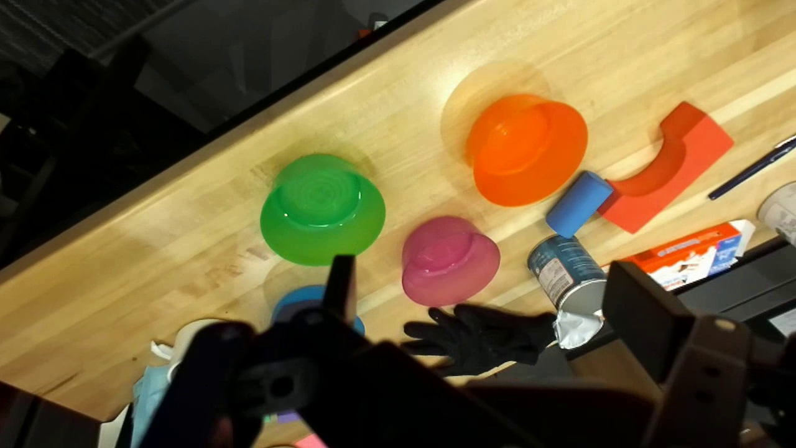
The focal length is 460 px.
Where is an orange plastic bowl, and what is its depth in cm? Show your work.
Pixel: (529, 134)
Edges: (468, 136), (577, 166)
Size in pixels = √((577 − 468)² + (166 − 136)²) = 113 px
Real size ≈ 11.5 cm
Depth = focal length × real size ÷ size in pixels = 460 × 11.5 ÷ 113 = 46.8 cm
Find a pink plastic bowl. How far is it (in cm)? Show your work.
Pixel: (451, 254)
Edges: (402, 261), (499, 261)
Size in pixels = 499 − 402 = 97 px
Real size ≈ 11.6 cm
Depth = focal length × real size ÷ size in pixels = 460 × 11.6 ÷ 97 = 55.0 cm
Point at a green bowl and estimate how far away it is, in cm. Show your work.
Pixel: (321, 218)
Edges: (273, 190), (376, 238)
Size in pixels = √((376 − 273)² + (238 − 190)²) = 114 px
Real size ≈ 11.2 cm
Depth = focal length × real size ÷ size in pixels = 460 × 11.2 ÷ 114 = 45.2 cm
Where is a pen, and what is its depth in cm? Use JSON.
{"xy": [750, 172], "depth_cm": 61.2}
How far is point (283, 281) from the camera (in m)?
0.528
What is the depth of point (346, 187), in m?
0.464
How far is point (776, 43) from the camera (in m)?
0.488
